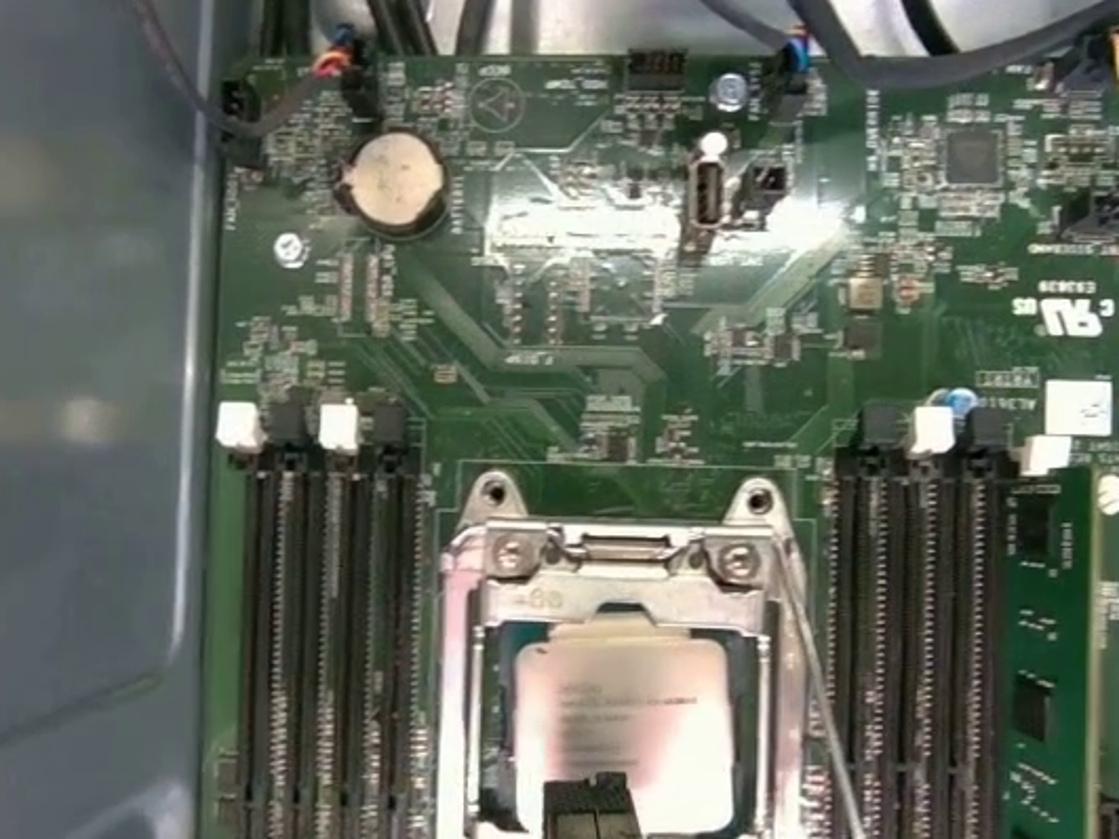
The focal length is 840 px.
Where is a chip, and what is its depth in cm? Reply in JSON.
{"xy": [970, 146], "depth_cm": 17.6}
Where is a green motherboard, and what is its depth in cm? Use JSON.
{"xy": [669, 279], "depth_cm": 17.9}
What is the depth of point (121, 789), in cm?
15.5
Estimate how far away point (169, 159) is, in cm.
16.7
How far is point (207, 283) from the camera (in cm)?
18.1
